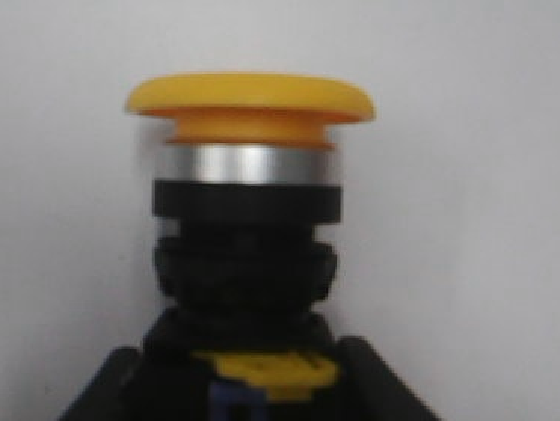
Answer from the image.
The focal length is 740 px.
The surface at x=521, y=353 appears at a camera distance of 153 millimeters.
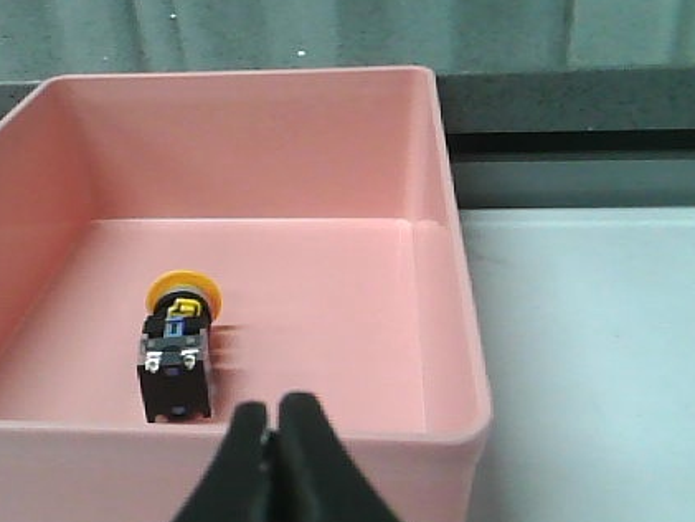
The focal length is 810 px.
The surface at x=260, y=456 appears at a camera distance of 94 millimeters.
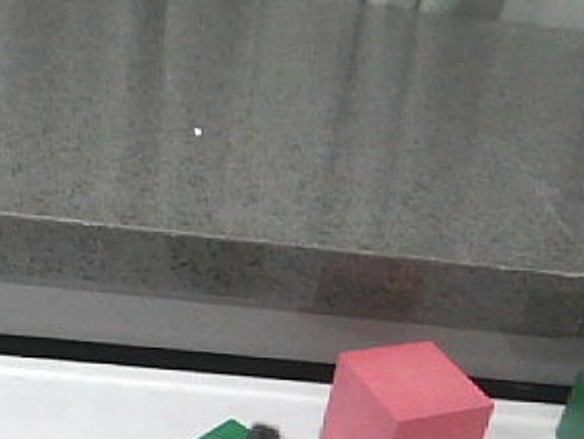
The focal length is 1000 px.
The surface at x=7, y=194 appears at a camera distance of 563 millimeters.
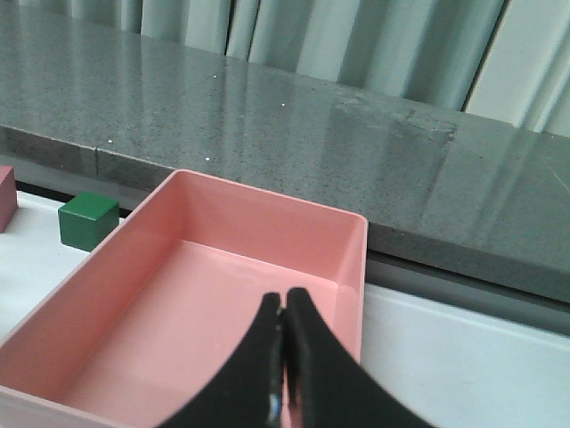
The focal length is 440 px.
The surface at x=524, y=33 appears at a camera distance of 971 millimeters.
